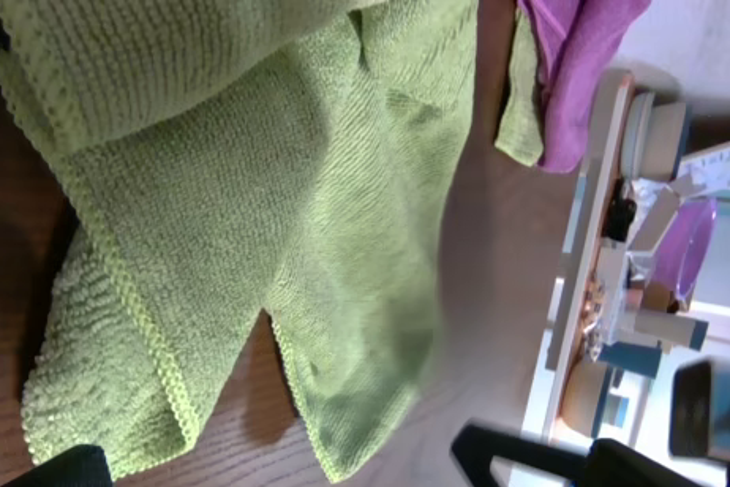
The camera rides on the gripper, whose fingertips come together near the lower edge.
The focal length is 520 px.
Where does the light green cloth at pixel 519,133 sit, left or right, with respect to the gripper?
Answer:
Right.
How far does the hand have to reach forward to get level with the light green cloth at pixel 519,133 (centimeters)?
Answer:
35.4 cm.
